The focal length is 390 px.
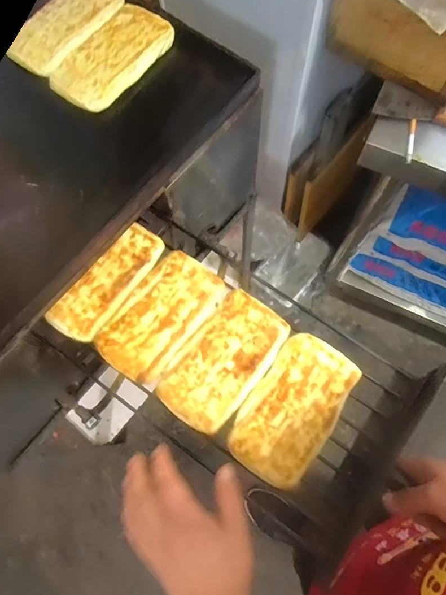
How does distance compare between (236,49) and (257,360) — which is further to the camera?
(236,49)

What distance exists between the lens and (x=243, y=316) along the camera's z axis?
483mm

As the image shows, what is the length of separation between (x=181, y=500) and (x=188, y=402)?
11.0 cm

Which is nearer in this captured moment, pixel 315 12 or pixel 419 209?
pixel 315 12

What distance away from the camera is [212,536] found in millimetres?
353

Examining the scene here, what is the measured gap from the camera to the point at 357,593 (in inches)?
20.69

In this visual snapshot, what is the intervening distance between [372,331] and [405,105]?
2.858 feet

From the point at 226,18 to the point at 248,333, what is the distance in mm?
673

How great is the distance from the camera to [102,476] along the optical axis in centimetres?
122.1

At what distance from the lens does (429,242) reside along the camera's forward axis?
91.3cm

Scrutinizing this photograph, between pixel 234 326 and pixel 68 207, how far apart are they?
0.844 ft

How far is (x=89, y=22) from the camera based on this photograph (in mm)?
552

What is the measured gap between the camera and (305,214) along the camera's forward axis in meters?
1.112

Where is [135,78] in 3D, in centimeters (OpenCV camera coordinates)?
(-11.7, -29.2, 52.9)

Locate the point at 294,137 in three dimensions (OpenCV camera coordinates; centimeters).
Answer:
(17.1, -38.2, 94.6)

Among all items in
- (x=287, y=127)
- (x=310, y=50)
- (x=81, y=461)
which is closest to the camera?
(x=310, y=50)

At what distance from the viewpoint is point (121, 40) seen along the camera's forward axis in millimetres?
540

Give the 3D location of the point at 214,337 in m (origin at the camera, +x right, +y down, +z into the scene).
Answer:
(-0.011, 0.049, 0.477)

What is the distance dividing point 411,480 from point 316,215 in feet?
2.652

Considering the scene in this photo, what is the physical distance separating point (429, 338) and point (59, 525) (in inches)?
52.97

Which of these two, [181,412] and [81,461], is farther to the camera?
[81,461]

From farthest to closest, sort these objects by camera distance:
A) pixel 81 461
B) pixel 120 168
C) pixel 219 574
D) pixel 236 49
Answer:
pixel 81 461 → pixel 236 49 → pixel 120 168 → pixel 219 574

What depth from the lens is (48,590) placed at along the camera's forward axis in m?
1.128
